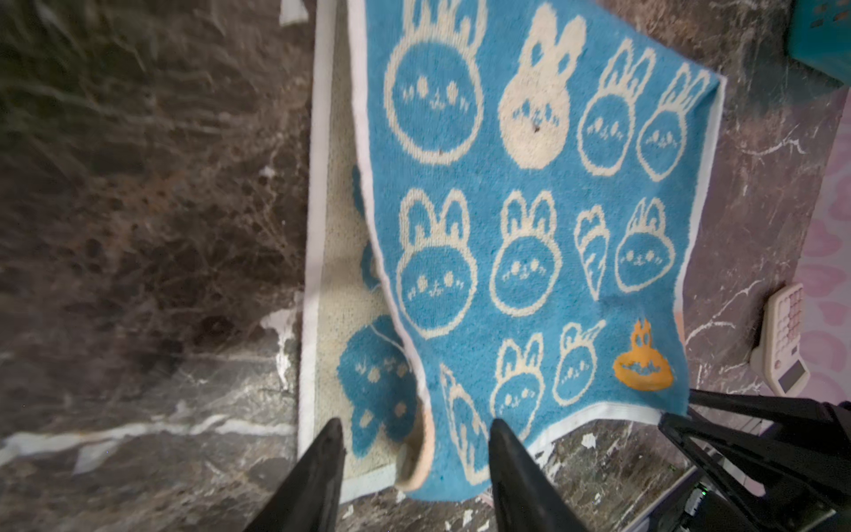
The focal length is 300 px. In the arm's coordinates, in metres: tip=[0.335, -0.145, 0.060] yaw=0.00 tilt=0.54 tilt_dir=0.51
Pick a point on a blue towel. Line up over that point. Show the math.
Blue towel: pixel (536, 128)
Spot straight below the gripper: (358, 359)
Gap right in the picture ≈ 0.095 m
Gap up in the picture ≈ 0.102 m
Picture right, in the arm's axes = (cos(yaw), sin(yaw)) = (cos(0.00), sin(0.00)) = (1.000, 0.000)
Picture up, in the arm's axes = (-sin(yaw), cos(yaw)) = (0.000, 1.000)
Move = gap right × picture right + gap up × picture up = 0.095 × (1.000, 0.000) + 0.102 × (0.000, 1.000) = (0.095, 0.102) m
New position = tip + move = (0.335, -0.145) + (0.095, 0.102) = (0.430, -0.043) m
Distance to move = √(0.095² + 0.102²) = 0.139 m
Already lined up (within 0.02 m)? 0.139 ≥ 0.02, so no
